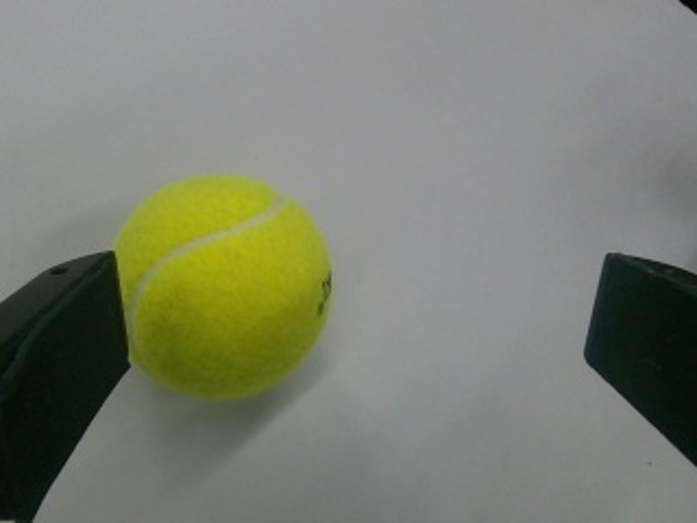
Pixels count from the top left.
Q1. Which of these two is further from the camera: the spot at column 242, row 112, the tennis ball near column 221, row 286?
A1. Looks like the spot at column 242, row 112.

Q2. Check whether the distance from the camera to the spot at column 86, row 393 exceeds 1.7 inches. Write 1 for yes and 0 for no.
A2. 1

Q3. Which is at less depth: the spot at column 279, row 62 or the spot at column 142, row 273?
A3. Should be the spot at column 142, row 273.

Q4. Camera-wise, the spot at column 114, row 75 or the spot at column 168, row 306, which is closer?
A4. The spot at column 168, row 306 sits closer.

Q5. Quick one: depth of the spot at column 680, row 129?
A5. 12.6 inches.

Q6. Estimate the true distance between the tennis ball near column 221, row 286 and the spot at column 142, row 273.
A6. It's about 0.8 inches.

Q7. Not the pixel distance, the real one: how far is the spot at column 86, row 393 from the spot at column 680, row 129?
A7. The distance is about 14.5 inches.

